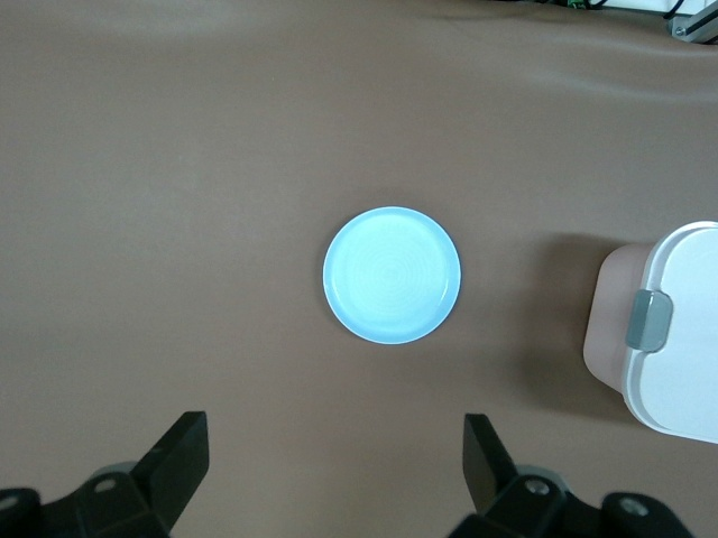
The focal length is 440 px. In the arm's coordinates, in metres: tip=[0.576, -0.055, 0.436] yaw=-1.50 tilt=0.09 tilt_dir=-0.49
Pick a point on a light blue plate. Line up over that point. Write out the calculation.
Light blue plate: at (393, 268)
Where the gripper would land: (341, 315)
Offset right in the picture ~ 0.073 m
Offset up in the picture ~ 0.062 m
Picture right, in the arm's axes = (cos(yaw), sin(yaw)) = (cos(-1.50), sin(-1.50)) = (0.071, -0.997)
Picture up, in the arm's axes = (-sin(yaw), cos(yaw)) = (0.997, 0.071)
Move = offset right * picture right + offset up * picture up = 0.073 * (0.071, -0.997) + 0.062 * (0.997, 0.071) = (0.067, -0.068) m
Goal = tip + move = (0.576, -0.055) + (0.067, -0.068) = (0.643, -0.123) m
Distance to move = sqrt(0.067**2 + (-0.068)**2) = 0.095 m
Lined up to begin with (within 0.02 m)? 0.095 >= 0.02, so no
